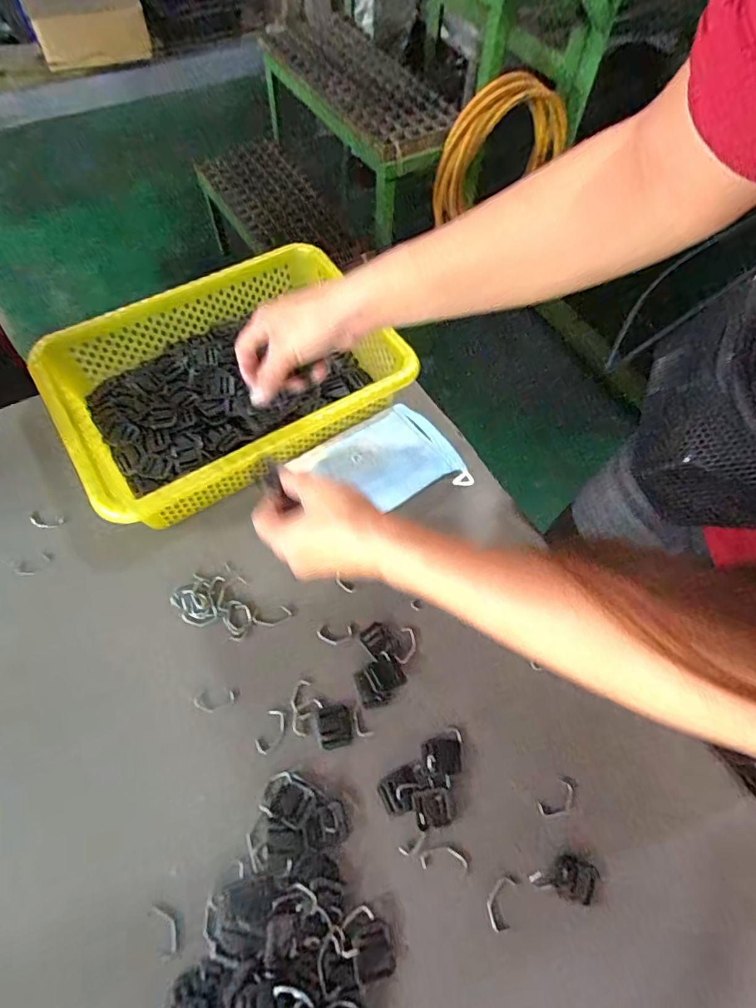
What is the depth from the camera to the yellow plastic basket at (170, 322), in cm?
55.5
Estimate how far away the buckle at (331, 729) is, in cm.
44.5
